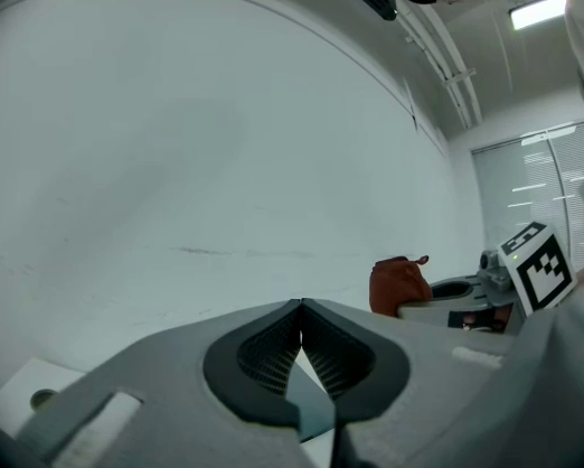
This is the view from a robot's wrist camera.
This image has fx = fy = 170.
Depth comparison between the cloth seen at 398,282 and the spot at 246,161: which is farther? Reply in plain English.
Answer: Out of the cloth seen at 398,282 and the spot at 246,161, the one further from the camera is the spot at 246,161.
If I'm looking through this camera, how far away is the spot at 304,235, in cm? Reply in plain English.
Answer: Looking through the camera, the spot at 304,235 is about 47.5 cm away.
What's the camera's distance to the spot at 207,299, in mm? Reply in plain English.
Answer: From the viewpoint of this photo, the spot at 207,299 is 352 mm away.
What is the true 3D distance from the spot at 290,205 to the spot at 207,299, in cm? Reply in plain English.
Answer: The straight-line distance between the spot at 290,205 and the spot at 207,299 is 30.9 cm.
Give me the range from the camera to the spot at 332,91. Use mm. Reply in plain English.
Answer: Seen from the camera, the spot at 332,91 lies at a depth of 576 mm.
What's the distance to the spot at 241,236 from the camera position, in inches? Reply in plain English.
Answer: The z-distance from the camera to the spot at 241,236 is 15.5 in.
